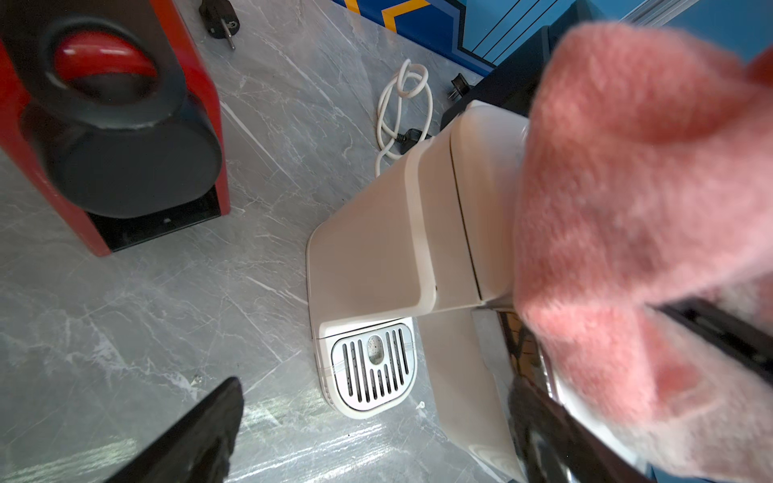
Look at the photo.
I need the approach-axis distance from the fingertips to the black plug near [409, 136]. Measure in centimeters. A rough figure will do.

37 cm

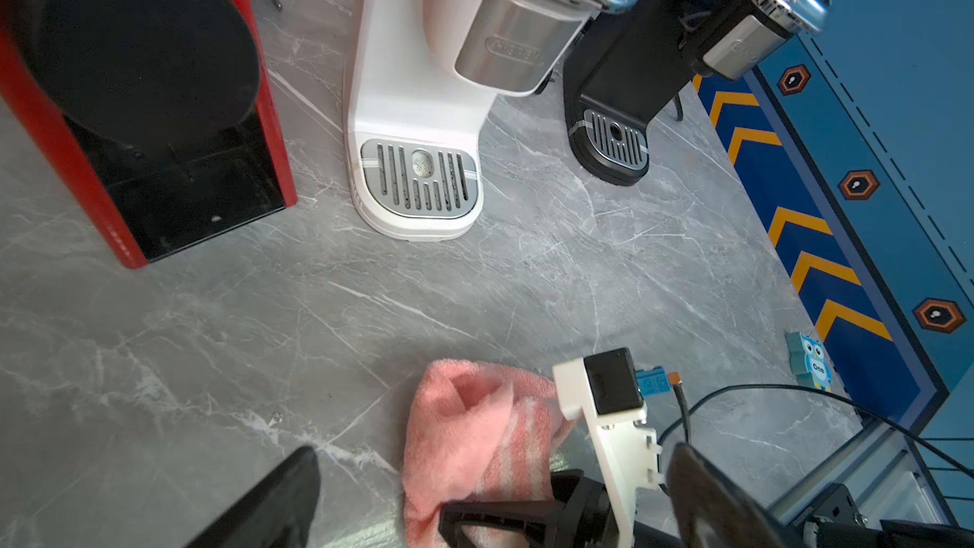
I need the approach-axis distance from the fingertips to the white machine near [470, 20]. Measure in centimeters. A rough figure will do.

13 cm

